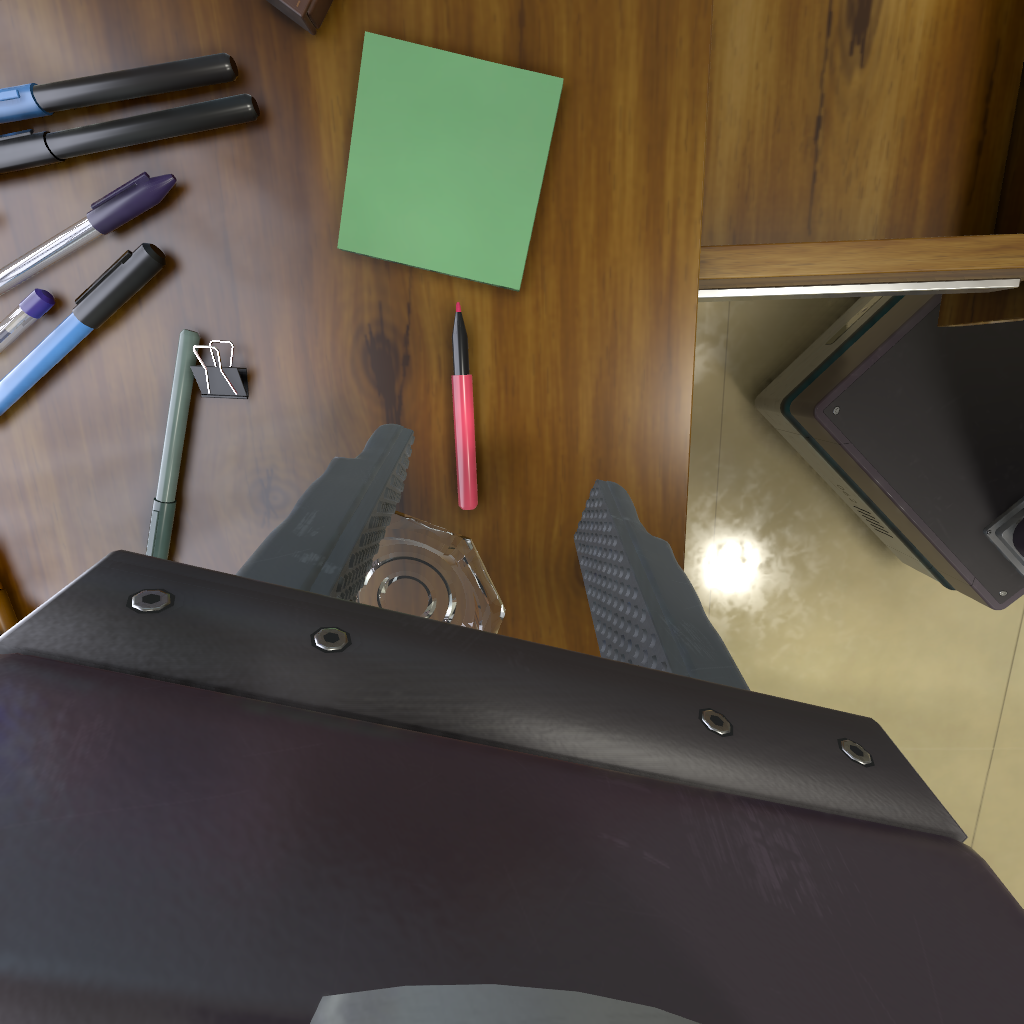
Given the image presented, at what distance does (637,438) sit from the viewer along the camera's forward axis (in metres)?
0.256

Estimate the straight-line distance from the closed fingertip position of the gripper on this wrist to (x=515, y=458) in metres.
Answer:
0.077

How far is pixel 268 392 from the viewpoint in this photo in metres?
0.256

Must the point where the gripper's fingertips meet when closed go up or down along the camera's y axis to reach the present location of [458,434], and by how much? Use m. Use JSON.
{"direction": "up", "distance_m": 0.027}

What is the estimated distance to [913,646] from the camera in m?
1.096

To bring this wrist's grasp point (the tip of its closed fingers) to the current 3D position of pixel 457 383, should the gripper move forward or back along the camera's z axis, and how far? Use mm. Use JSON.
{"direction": "forward", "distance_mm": 58}

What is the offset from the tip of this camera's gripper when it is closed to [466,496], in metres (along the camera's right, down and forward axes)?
(-0.016, 0.001, 0.071)

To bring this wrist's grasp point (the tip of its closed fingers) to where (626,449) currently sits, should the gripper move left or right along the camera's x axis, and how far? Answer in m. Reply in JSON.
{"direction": "right", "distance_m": 0.058}

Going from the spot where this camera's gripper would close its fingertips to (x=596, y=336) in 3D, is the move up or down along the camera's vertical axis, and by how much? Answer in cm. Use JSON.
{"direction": "up", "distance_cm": 6.9}

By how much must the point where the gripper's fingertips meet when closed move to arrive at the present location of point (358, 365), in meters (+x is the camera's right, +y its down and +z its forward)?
(-0.065, -0.058, 0.066)

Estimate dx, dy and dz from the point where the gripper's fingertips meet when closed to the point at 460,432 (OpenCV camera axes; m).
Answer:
(-0.018, -0.027, 0.064)

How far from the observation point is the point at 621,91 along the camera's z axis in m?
0.221

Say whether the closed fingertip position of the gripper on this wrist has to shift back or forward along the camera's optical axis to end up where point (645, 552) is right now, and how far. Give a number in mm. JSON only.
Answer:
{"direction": "back", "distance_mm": 45}

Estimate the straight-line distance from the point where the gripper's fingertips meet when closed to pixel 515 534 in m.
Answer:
0.087

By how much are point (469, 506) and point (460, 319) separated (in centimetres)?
8.3

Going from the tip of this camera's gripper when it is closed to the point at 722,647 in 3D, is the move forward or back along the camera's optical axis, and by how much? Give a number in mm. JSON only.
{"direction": "back", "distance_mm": 75}

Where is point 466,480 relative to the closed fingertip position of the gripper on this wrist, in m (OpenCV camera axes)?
(-0.016, -0.006, 0.069)

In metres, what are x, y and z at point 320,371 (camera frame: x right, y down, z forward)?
(-0.087, -0.064, 0.253)
